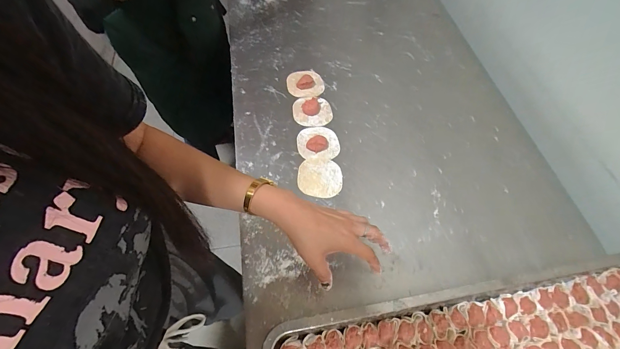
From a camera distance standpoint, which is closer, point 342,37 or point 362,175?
point 362,175

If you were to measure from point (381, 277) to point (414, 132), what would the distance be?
11.95 inches

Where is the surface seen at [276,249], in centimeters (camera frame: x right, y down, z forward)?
(-5.5, 12.4, 48.3)

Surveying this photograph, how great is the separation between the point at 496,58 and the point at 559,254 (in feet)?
2.275

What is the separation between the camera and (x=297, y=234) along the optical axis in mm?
342

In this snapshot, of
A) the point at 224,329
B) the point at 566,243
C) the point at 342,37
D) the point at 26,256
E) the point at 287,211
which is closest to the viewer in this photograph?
the point at 26,256

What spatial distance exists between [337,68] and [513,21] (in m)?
0.511

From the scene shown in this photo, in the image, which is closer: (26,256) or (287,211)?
(26,256)

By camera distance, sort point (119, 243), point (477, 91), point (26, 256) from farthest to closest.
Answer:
point (477, 91), point (119, 243), point (26, 256)

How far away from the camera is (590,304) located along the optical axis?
0.420 metres

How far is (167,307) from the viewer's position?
1.076 ft

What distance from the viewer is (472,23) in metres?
0.834

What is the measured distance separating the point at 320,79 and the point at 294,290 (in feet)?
1.497

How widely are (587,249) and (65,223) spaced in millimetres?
633

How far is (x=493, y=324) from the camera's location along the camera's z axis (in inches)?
15.95

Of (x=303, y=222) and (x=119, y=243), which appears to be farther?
(x=303, y=222)

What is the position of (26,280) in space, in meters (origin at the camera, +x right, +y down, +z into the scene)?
(-0.140, 0.052, 0.145)

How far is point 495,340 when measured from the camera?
1.298 ft

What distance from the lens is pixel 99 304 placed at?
18.0cm

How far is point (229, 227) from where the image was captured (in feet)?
4.113

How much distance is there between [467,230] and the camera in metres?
0.499

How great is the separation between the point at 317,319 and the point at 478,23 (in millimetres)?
889

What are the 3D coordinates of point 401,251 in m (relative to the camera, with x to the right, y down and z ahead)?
(0.152, 0.128, 0.485)
